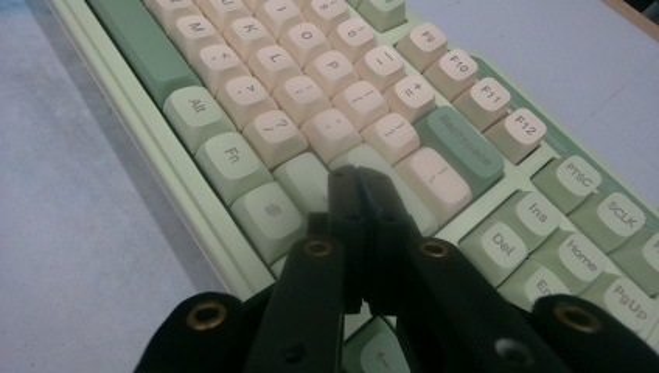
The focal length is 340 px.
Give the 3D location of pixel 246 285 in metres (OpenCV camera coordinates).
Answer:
(-0.024, 0.029, 0.100)

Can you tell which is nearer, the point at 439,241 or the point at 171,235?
the point at 439,241

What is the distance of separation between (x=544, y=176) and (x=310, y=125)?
0.09m

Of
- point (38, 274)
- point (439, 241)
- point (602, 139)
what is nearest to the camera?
point (439, 241)

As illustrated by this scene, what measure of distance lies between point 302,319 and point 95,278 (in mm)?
92

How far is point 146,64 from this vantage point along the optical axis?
0.400 feet

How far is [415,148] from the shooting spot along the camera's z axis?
12.9 centimetres

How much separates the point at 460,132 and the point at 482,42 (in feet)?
0.45

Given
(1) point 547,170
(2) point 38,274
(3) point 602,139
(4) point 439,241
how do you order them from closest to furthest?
1. (4) point 439,241
2. (2) point 38,274
3. (1) point 547,170
4. (3) point 602,139

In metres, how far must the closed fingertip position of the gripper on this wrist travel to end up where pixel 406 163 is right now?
0.03

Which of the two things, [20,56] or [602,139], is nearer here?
[20,56]

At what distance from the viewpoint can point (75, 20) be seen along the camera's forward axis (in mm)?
135

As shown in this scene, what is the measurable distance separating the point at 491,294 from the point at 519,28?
0.849ft

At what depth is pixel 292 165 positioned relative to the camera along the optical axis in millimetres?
112

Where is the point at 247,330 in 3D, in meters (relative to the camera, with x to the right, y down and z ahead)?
(-0.014, 0.026, 0.060)

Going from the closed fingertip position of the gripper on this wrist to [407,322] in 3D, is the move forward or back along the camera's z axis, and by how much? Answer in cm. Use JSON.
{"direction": "back", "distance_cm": 4.1}

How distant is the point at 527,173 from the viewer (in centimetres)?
13.5

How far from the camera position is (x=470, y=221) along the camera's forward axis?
4.78 inches

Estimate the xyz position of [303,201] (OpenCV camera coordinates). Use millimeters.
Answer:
(-8, 5, 109)

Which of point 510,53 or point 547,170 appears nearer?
point 547,170

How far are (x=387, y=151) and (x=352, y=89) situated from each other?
0.03 m

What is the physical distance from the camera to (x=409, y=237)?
76 mm

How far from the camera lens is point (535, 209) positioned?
119mm

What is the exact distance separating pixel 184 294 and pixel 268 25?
0.373ft

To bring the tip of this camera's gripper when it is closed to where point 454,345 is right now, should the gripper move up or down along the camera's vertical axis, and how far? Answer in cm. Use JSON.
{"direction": "down", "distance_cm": 1.8}

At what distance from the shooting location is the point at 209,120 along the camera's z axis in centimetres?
11.5

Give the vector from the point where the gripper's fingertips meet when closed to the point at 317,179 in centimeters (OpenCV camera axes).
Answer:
(-1.2, -0.9, -0.1)
